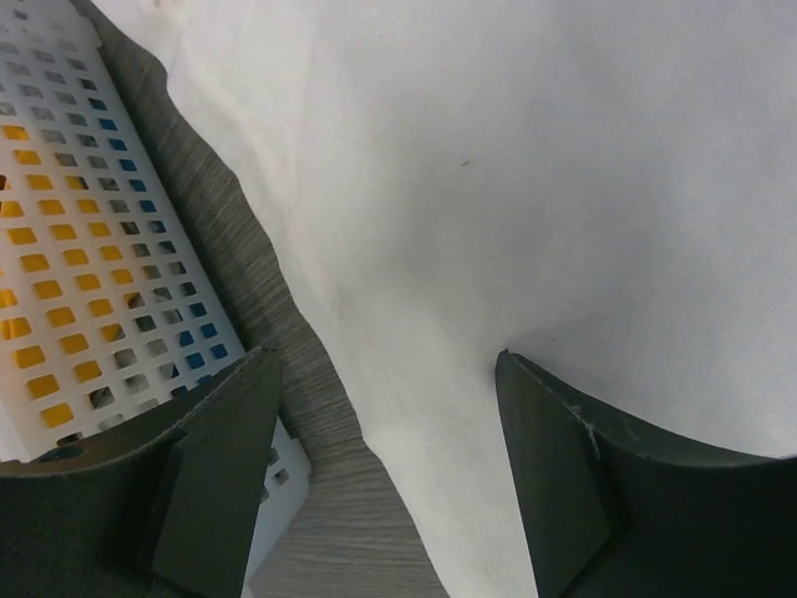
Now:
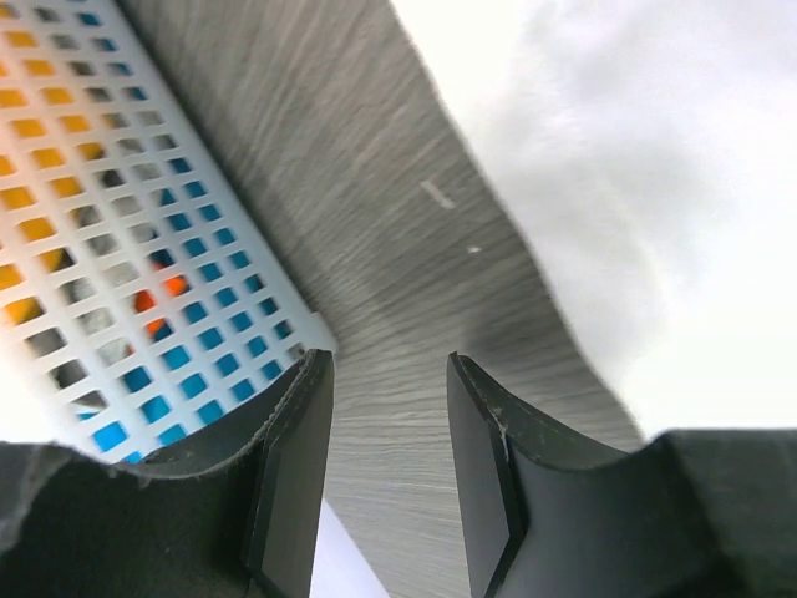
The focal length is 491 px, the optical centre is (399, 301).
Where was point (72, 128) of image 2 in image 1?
[121, 284]
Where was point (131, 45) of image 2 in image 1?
[168, 208]
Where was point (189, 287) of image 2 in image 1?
hidden
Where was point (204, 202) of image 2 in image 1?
[216, 345]
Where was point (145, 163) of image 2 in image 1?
[172, 312]
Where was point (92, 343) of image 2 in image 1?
hidden
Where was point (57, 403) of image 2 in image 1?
hidden
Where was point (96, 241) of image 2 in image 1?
[132, 383]
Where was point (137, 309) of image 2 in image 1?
hidden
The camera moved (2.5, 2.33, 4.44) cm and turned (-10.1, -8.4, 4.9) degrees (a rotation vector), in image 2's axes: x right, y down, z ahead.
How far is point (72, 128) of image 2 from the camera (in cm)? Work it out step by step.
Match in image 1: (121, 284)
Lens distortion: small
With the camera's turn undone = (121, 284) rotated by (10.1, 8.4, -4.9) degrees = (202, 220)
Disparity in x = 202 − 72 = 130 px
Pixels from centre = 202 − 399 = -197 px
Depth = (focal length × move right − pixels from centre × move ahead) / disparity = (491 × 2.5 − (-197) × 4.44) / 130 = (1227.5 − (-874.68)) / 130 = 2102.18 / 130 = 16.2 cm
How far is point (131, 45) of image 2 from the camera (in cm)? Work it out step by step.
Match in image 1: (168, 208)
Lens distortion: small
With the camera's turn undone = (168, 208) rotated by (10.1, 8.4, -4.9) degrees = (232, 140)
Disparity in x = 232 − 131 = 101 px
Pixels from centre = 232 − 399 = -167 px
Depth = (focal length × move right − pixels from centre × move ahead) / disparity = (491 × 2.5 − (-167) × 4.44) / 101 = (1227.5 − (-741.48)) / 101 = 1968.98 / 101 = 19.5 cm
